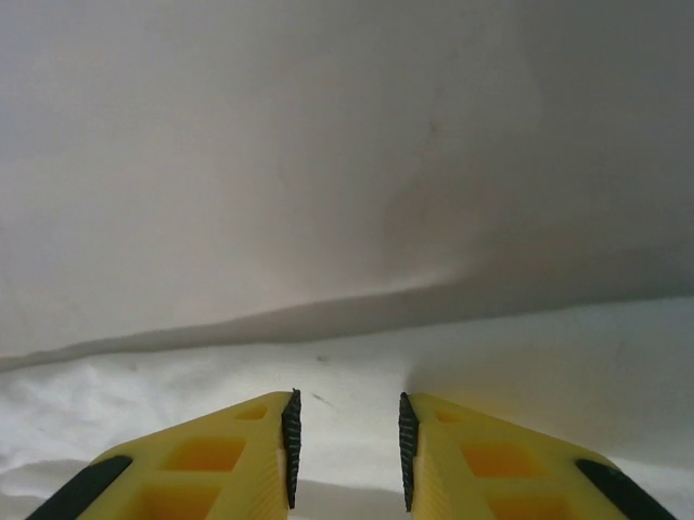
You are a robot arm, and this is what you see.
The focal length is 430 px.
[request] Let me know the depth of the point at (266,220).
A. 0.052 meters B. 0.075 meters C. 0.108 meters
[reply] C
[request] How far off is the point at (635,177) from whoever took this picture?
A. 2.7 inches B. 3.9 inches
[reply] A
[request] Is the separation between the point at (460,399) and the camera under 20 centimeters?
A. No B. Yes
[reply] B
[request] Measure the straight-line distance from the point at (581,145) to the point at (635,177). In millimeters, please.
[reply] 10 millimeters.
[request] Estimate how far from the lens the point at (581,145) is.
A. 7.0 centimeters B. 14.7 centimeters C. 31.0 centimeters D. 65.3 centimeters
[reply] A
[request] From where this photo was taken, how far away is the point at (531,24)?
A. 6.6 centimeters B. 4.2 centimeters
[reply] A
